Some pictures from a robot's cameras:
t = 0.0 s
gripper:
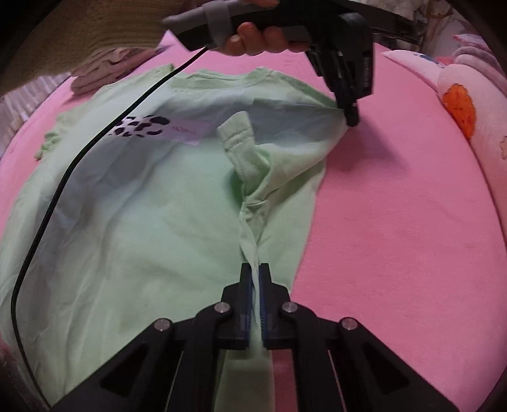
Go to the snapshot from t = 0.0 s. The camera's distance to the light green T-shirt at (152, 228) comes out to 124mm.
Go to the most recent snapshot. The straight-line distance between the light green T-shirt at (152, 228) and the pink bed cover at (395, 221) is 199mm.
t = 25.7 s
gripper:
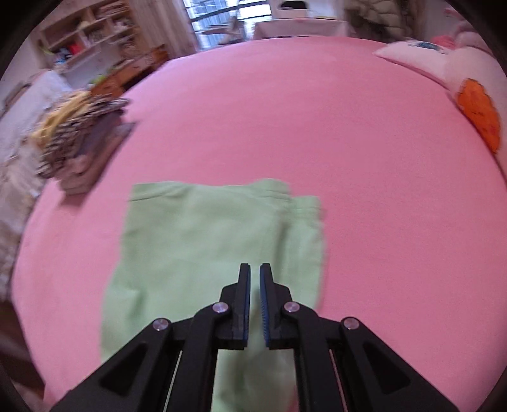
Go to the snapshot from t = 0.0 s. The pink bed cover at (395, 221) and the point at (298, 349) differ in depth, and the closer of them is the point at (298, 349).
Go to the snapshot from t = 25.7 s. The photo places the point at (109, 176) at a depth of 330mm.
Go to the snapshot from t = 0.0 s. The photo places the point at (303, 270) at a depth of 119mm.
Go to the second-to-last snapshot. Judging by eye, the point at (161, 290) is 106mm from the camera.
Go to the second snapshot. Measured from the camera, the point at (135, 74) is 1212mm away.
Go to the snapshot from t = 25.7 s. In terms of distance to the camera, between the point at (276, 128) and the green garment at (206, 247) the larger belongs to the point at (276, 128).
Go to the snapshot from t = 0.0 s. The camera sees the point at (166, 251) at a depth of 117mm.
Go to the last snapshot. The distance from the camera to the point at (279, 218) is 190mm.
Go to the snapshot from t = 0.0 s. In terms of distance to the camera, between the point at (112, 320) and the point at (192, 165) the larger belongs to the point at (192, 165).
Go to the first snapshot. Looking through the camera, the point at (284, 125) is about 179mm away.
